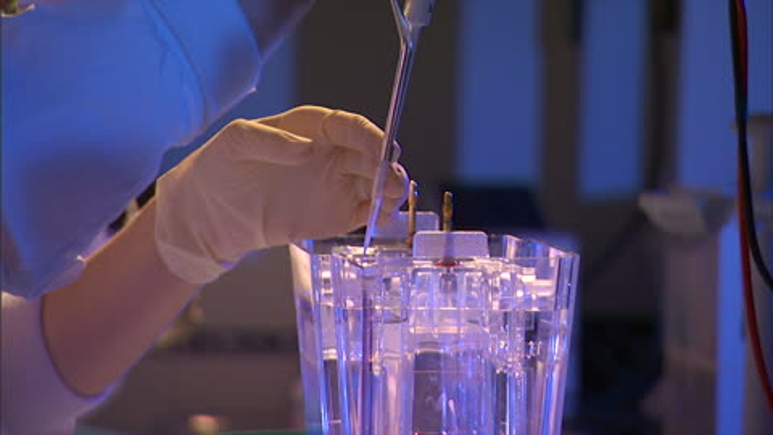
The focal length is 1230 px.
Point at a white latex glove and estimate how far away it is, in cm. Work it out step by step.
Location: (269, 187)
Endpoints: (157, 229), (379, 149)
Size in pixels = sqrt((379 - 157)^2 + (229 - 149)^2) = 236 px
Actual size ≈ 13.5 cm
Distance from the camera = focal length * actual size / size in pixels = 1230 * 13.5 / 236 = 70.4 cm
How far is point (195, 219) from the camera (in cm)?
72.4
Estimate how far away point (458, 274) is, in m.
0.576
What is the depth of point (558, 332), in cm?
58.5
